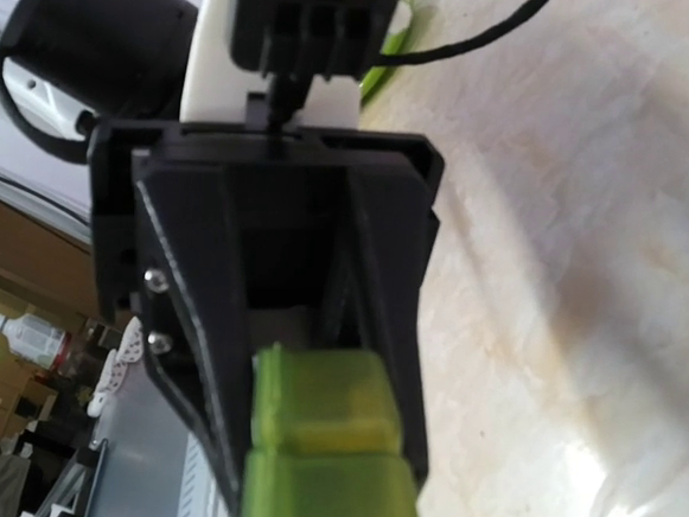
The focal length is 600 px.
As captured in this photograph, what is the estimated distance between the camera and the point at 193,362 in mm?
158

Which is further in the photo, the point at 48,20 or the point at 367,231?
the point at 48,20

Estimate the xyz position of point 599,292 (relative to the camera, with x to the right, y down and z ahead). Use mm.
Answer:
(90, 12, 204)

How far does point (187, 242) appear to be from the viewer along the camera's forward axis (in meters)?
0.127

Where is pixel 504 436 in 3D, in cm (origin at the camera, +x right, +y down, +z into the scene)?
(5.8, 6.4, 21.0)

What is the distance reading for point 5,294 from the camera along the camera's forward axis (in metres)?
5.128

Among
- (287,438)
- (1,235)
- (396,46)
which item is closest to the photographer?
(287,438)

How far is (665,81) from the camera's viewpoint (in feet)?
0.713

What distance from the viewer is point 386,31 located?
5.24 inches

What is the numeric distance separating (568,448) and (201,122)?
0.154 metres

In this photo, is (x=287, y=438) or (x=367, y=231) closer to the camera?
(x=287, y=438)

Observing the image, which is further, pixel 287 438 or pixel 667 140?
pixel 667 140

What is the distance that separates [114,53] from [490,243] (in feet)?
0.582

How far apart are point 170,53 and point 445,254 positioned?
0.165m

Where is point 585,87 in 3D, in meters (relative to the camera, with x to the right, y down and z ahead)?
(0.111, -0.078, 0.262)

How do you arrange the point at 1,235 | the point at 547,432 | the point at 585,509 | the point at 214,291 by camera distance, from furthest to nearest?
1. the point at 1,235
2. the point at 547,432
3. the point at 585,509
4. the point at 214,291

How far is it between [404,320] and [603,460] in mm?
91

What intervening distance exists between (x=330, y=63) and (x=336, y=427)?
0.083m

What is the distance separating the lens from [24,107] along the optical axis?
28.1 centimetres

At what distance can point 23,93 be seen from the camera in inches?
10.72

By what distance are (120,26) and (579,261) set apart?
7.29 inches

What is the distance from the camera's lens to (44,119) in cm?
28.0

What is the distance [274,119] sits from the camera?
183 mm
